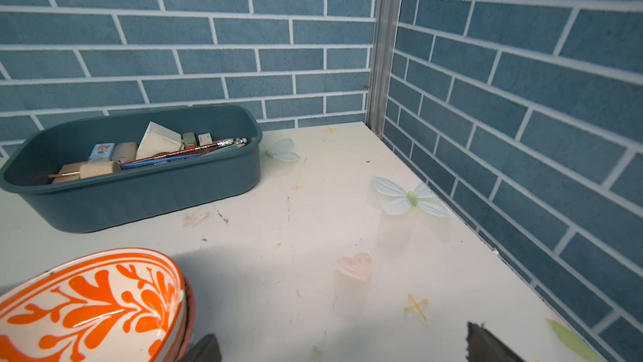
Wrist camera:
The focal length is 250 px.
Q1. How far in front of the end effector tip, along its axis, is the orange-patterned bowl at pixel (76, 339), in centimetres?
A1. 6.0

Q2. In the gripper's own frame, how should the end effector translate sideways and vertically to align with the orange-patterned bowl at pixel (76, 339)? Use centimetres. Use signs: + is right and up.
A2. (-19.7, -8.7)

